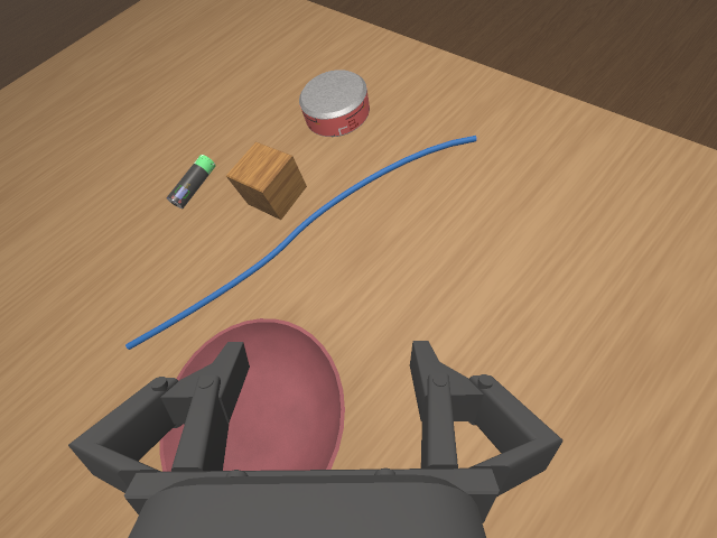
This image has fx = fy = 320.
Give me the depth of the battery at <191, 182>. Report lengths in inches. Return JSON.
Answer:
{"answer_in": 15.0}
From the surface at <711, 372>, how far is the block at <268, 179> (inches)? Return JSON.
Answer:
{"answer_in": 15.6}
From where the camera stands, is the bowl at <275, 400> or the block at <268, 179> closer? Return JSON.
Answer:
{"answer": "bowl"}
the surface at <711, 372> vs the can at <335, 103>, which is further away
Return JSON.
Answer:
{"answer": "can at <335, 103>"}
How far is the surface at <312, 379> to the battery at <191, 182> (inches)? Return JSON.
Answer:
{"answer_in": 11.0}
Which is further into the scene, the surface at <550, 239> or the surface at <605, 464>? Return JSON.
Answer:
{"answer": "surface at <550, 239>"}
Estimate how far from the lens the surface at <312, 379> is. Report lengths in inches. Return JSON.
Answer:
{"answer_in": 10.6}
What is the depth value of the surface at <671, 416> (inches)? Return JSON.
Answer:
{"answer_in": 8.9}
